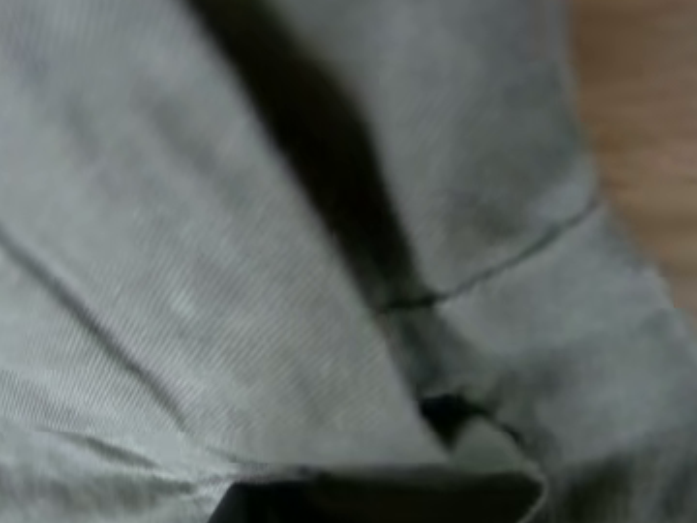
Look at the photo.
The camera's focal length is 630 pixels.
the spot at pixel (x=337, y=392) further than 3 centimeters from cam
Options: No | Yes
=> Yes
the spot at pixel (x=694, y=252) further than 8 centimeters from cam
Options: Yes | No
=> No
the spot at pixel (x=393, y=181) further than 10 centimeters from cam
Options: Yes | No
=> No
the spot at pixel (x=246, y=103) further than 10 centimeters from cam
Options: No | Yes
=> No
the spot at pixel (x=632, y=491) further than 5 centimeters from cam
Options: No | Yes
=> Yes
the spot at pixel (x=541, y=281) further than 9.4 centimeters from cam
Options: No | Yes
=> No
